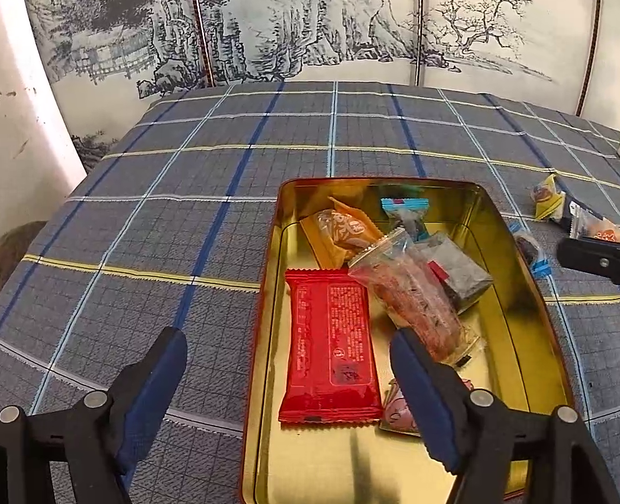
how far between the spot at (497, 362) and the spot at (398, 142)
[A] 65.5 cm
[B] 20.4 cm
[C] 44.4 cm
[D] 30.1 cm
Answer: D
From this vantage point, how far off is the spot at (398, 142)?
[A] 28.3 cm
[B] 40.2 cm
Answer: B
Camera-wise, the spot at (393, 420) or the spot at (497, 362), which is closer?
[A] the spot at (393, 420)
[B] the spot at (497, 362)
Answer: A
Depth order question: does the spot at (220, 352) come after the spot at (100, 32) going away from the camera?
[A] No
[B] Yes
Answer: A
In terms of distance from the camera, does the spot at (512, 30) exceed the spot at (148, 140)?
[A] Yes
[B] No
Answer: A
Report the point-to-point distance between the spot at (220, 352) and the spot at (148, 140).
[A] 25.6 cm
[B] 39.4 cm
[C] 60.5 cm
Answer: B
